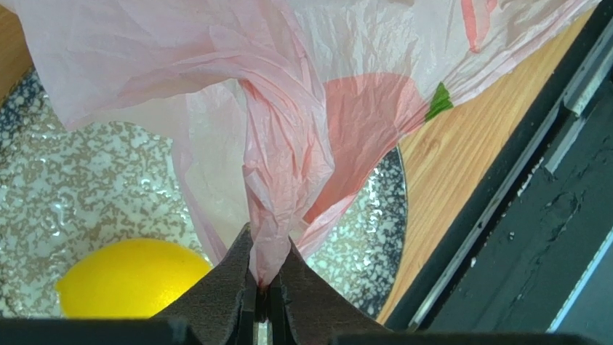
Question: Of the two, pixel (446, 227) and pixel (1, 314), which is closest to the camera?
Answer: pixel (1, 314)

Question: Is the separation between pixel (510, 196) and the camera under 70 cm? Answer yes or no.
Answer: Yes

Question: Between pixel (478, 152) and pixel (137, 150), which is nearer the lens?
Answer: pixel (137, 150)

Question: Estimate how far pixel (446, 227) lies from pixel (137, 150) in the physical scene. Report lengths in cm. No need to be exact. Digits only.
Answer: 25

